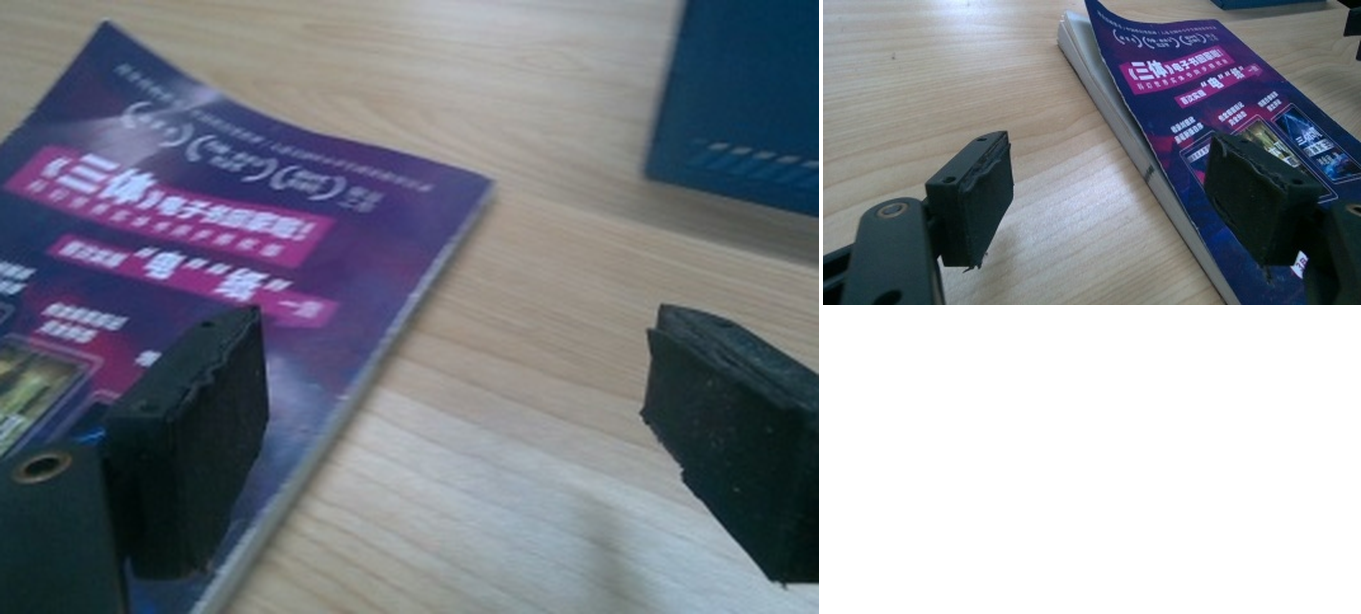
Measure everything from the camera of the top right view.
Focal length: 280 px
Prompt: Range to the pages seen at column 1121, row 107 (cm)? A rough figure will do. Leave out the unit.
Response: 17

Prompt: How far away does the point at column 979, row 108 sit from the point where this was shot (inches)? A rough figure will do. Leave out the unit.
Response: 6

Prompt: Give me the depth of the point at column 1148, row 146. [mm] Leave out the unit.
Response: 155

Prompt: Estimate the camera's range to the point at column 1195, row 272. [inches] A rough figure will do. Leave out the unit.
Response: 5

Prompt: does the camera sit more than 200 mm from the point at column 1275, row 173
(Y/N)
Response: N

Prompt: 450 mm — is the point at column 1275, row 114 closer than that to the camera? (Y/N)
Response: Y

